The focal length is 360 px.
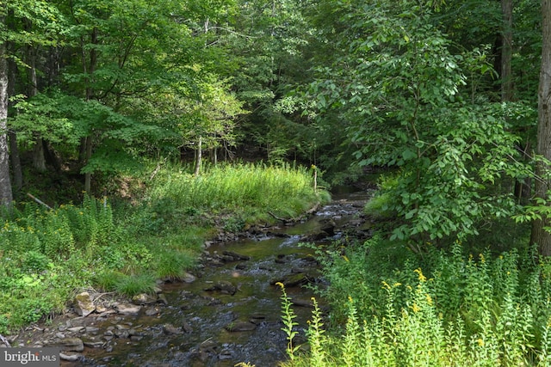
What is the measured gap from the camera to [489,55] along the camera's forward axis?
255 inches

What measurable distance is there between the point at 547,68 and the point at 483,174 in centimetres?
186

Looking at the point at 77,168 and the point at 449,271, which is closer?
the point at 449,271

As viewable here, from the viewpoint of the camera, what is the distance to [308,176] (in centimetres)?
1947

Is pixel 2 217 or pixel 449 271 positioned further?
pixel 2 217

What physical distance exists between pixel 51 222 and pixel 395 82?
7.19 m

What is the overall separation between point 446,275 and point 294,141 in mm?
18808

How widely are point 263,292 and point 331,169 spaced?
17.9 metres

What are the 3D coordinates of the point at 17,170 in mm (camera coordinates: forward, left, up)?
(10500, 7514, 376)

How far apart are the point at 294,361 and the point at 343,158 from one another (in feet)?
58.1

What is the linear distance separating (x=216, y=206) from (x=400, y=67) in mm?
9350

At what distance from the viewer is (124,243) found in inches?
318

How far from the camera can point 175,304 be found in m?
6.80

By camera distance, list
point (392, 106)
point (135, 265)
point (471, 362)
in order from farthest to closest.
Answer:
point (135, 265), point (392, 106), point (471, 362)

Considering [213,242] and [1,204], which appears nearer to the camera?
[1,204]

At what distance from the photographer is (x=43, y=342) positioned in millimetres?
5285

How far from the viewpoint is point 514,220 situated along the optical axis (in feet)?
18.1

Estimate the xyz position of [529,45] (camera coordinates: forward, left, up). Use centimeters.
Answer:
(655, -461, 251)

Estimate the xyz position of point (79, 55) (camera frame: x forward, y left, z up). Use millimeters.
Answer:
(11852, 6442, 4219)

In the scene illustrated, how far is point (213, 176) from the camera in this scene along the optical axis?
48.3ft

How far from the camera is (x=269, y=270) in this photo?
8617mm

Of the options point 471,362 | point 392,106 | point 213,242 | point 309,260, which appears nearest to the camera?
point 471,362

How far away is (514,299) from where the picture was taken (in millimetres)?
3785
